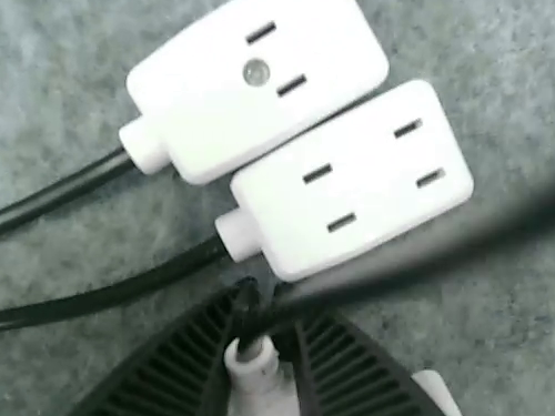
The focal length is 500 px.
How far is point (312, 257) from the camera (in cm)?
10.7
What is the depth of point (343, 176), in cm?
10.6
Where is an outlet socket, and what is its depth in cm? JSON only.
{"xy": [349, 182], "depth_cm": 10.6}
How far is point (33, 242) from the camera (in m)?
0.116
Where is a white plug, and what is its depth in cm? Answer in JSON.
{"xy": [251, 376], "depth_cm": 10.6}
